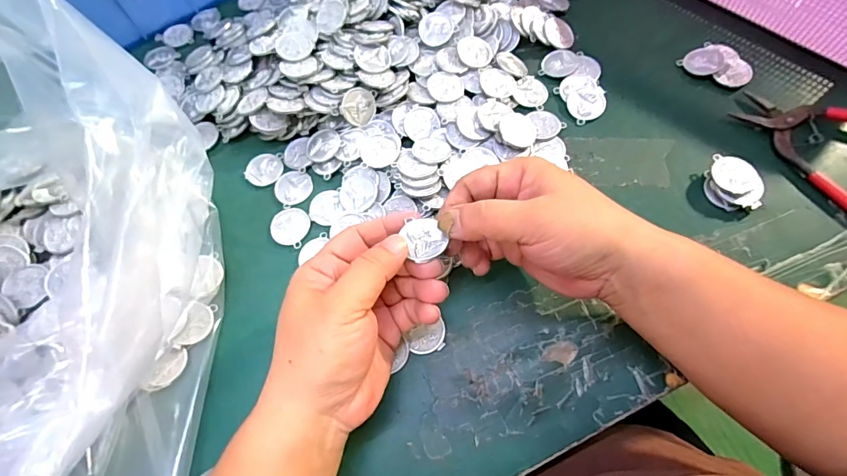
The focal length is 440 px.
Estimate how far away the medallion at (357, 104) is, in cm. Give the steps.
Edges: (357, 87), (357, 126)
Actual size ≈ 3.2 cm
Apparent size = 126 - 87 = 39 px
Depth = focal length × actual size / apparent size = 440 × 3.2 / 39 = 36.1 cm
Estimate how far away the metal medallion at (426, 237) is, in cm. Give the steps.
Edges: (403, 238), (448, 238)
Actual size ≈ 2.6 cm
Apparent size = 448 - 403 = 45 px
Depth = focal length × actual size / apparent size = 440 × 2.6 / 45 = 25.4 cm
